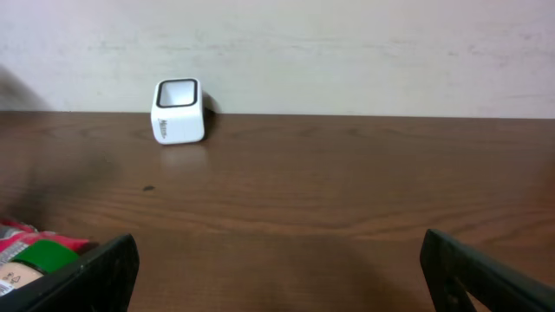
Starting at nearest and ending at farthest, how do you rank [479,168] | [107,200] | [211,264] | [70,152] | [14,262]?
[14,262], [211,264], [107,200], [479,168], [70,152]

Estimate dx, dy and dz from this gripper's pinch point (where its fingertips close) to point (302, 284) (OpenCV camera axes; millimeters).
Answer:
(26, 88, 171)

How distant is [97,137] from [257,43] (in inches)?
14.14

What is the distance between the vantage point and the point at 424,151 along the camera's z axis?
47.1cm

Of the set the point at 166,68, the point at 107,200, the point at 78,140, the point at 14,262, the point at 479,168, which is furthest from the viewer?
the point at 166,68

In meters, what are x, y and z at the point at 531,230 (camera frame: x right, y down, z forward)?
(0.291, 0.087, 0.317)

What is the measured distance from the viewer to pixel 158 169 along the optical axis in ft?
1.441

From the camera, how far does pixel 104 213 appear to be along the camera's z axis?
355mm

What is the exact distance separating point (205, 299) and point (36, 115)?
0.660 metres

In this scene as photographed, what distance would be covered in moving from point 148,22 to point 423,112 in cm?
58.4

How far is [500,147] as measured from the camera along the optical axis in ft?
1.570

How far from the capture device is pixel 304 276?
0.274 metres

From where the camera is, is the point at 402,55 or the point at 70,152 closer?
the point at 70,152

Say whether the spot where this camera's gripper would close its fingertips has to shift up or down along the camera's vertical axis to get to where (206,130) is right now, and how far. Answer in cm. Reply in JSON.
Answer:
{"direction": "up", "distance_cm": 8.3}

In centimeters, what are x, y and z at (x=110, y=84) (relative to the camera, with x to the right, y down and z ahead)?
(-36.4, -15.6, 61.9)

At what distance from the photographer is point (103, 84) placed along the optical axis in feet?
2.035

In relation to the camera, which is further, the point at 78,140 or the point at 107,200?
the point at 78,140

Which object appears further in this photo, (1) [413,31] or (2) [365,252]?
(1) [413,31]

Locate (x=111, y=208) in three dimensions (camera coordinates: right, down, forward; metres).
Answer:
(-0.212, 0.070, 0.363)

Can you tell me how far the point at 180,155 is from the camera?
475mm

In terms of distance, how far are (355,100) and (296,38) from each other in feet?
0.581

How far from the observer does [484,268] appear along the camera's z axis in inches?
2.66

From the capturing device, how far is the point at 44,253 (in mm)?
226

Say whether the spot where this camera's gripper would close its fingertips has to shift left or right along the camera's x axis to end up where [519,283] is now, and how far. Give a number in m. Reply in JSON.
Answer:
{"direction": "right", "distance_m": 0.053}

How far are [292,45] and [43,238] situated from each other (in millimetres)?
476

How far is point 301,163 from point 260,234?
0.522 ft

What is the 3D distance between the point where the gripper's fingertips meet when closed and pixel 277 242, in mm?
225
